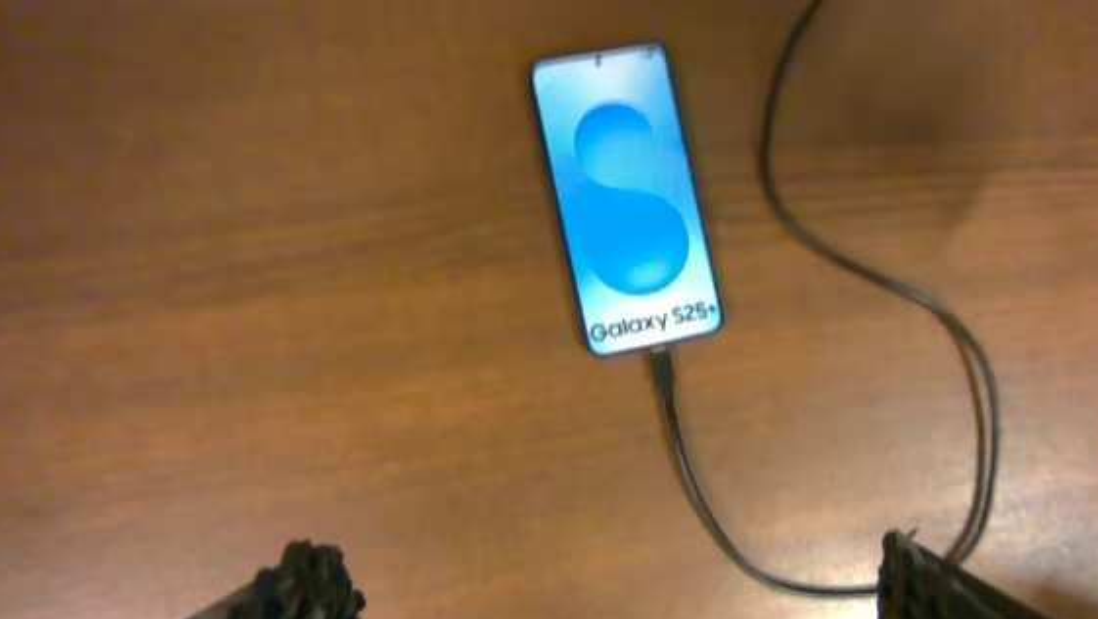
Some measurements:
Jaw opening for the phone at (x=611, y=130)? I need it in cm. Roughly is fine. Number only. 8
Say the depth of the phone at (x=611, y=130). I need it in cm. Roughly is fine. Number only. 35
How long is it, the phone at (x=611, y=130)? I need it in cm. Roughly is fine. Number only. 16
